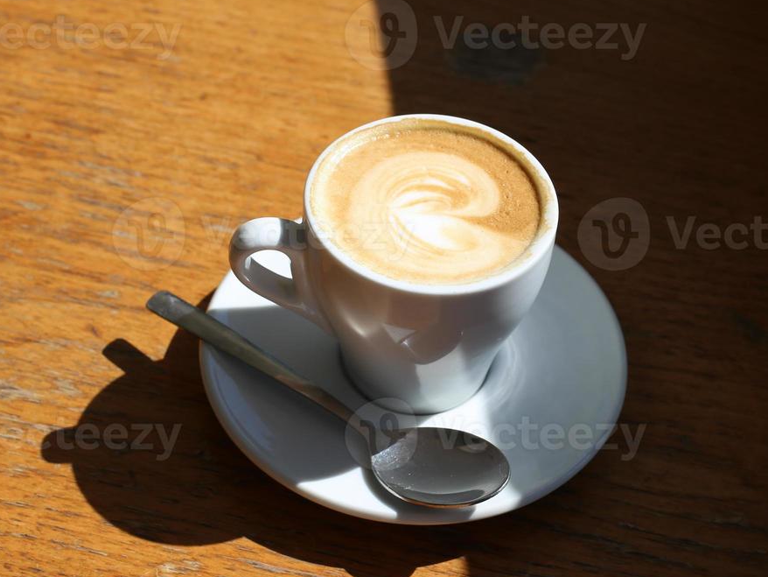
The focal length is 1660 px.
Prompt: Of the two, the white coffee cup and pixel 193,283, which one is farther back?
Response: That's pixel 193,283.

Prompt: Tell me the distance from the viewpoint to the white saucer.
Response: That's 568 mm.

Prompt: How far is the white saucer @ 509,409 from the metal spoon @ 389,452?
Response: roughly 49 mm

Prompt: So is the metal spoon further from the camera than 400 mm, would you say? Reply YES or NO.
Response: YES.

